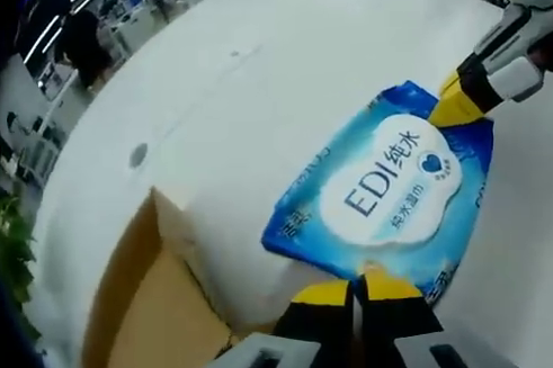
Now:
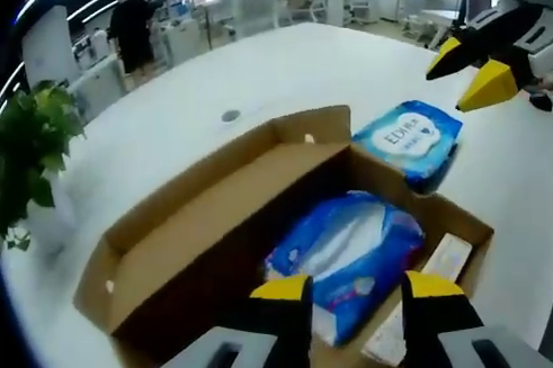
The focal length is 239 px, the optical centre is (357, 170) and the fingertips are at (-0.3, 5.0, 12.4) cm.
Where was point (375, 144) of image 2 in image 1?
[327, 222]
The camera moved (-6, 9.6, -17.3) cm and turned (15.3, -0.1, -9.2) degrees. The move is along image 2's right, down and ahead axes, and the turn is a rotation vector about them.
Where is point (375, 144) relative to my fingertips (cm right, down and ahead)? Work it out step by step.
Match in image 1: (327, 222)
Lens distortion: small
Corrected for the turn = (327, 222) rotated by (-15.3, 0.1, 9.2) degrees = (310, 288)
Parallax in y = 288 − 144 = 144 px
Pixels from centre = 288 − 170 = 118 px
Depth = (focal length × move down − pixels from centre × move ahead) / parallax = (239 × 9.6 − 118 × (-17.3)) / 144 = (2294.4 − (-2041.4)) / 144 = 4335.8 / 144 = 30.1 cm
Right of the camera = (x − centre x) × depth / focal length = (375 − 357) × 30.1 / 239 = 2.3 cm
Down from the camera = (y − centre y) × depth / focal length = (144 − 170) × 30.1 / 239 = -3.3 cm
Offset = (right, down, depth) − fingertips = (2.3, -3.3, 30.1) − (-0.3, 5.0, 12.4) = (2.6, -8.3, 17.7) cm
Between the fingers? no
